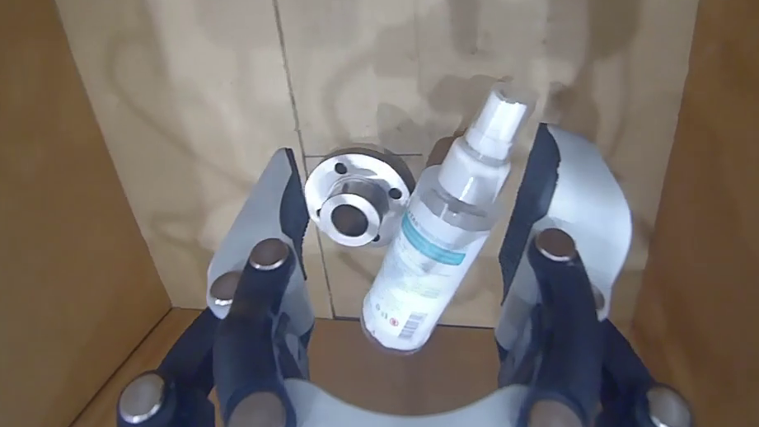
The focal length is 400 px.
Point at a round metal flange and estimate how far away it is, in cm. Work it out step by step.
Position in the image: (356, 204)
Endpoints: (333, 241), (376, 151)
Size in the image = √((376 − 333)² + (241 − 151)²) = 100 px
True size ≈ 5.2 cm
Depth = focal length × true size ÷ size in the image = 400 × 5.2 ÷ 100 = 20.8 cm
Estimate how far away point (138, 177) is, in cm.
23.9
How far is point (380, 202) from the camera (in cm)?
20.2
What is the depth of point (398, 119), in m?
0.201
